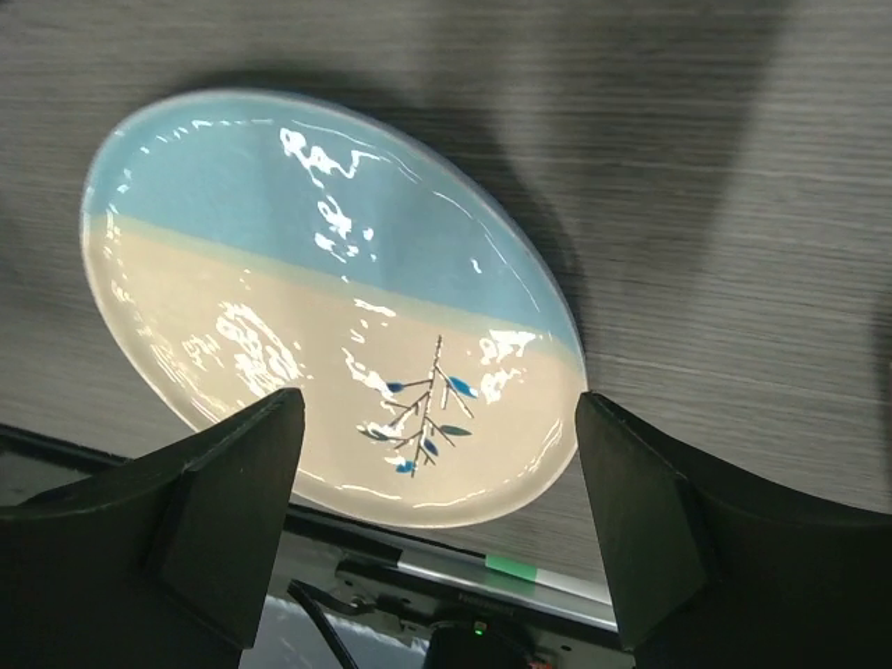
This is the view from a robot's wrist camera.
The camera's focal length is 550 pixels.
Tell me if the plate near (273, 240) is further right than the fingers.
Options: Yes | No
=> No
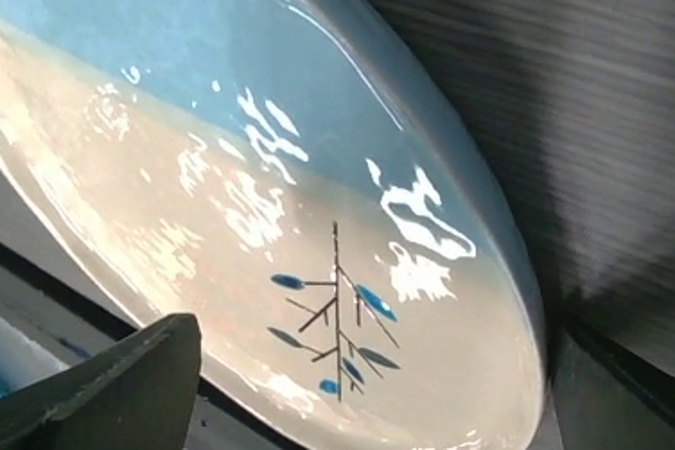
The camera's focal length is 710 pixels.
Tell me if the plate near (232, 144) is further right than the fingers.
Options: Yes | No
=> No
